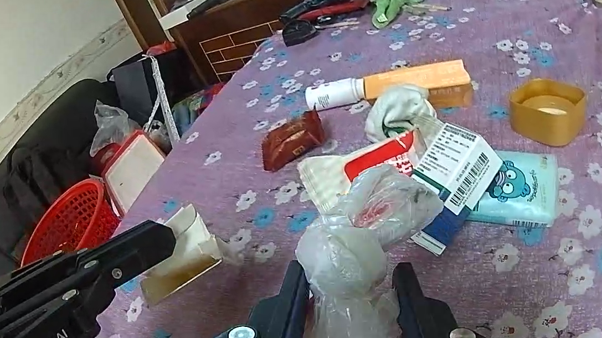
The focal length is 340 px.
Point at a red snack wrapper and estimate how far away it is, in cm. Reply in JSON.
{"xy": [303, 134], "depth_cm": 32.9}
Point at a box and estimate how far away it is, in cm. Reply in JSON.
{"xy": [459, 164], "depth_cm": 19.4}
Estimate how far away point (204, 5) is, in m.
1.013
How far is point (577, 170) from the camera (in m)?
0.227
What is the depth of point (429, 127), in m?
0.232
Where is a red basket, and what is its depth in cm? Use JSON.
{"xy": [81, 219], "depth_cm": 44.2}
